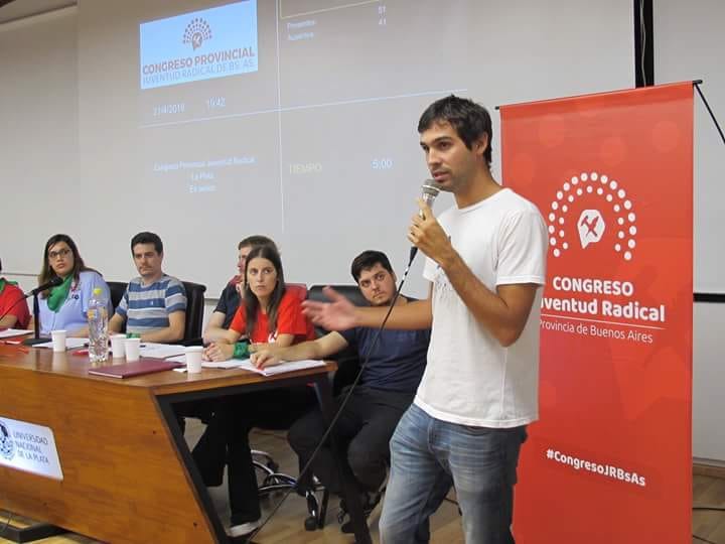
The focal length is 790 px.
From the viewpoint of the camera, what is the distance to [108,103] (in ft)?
18.1

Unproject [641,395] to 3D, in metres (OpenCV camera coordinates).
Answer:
(0.84, 0.37, 2.37)

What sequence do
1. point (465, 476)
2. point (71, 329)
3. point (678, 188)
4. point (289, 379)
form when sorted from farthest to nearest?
1. point (71, 329)
2. point (289, 379)
3. point (678, 188)
4. point (465, 476)

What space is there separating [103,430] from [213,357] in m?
0.45

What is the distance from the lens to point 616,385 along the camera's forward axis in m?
2.42

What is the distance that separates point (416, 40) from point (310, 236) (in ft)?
4.05

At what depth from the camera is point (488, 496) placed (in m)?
1.69

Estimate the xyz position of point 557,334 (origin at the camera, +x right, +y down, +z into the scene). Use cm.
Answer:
(63, 20, 256)

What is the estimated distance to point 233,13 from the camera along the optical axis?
479cm

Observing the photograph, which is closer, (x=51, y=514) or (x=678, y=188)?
(x=678, y=188)

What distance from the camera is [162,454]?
8.24 ft

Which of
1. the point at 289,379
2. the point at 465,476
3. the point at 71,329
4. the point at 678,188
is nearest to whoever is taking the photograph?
the point at 465,476

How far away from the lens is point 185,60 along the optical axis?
5051mm

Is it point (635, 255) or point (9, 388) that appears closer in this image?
point (635, 255)

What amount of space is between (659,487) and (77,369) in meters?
1.96

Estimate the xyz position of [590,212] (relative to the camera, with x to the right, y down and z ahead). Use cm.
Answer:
(72, -19, 248)

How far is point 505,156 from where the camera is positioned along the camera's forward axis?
2.70 metres

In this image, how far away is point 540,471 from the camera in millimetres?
2654

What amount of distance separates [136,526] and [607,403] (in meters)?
1.61

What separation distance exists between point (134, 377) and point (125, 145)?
10.4 feet

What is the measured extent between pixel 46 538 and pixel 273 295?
1.26m

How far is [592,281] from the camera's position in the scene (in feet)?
8.07
